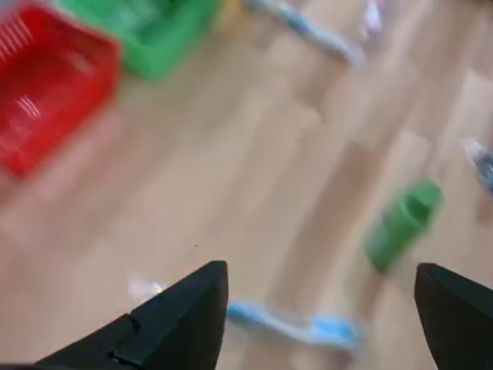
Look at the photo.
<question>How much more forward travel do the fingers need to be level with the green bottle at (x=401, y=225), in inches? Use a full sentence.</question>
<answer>In the pointing direction, the distance still to close between the jaws and the green bottle at (x=401, y=225) is 7.5 in.</answer>
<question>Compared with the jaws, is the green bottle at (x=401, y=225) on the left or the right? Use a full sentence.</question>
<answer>Relative to my fingers, the green bottle at (x=401, y=225) is on my right.</answer>
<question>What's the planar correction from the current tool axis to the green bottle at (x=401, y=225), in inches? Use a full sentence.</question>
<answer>To center the green bottle at (x=401, y=225) on the tool axis, the gripper moves 3.0 in to the right and 2.3 in down.</answer>
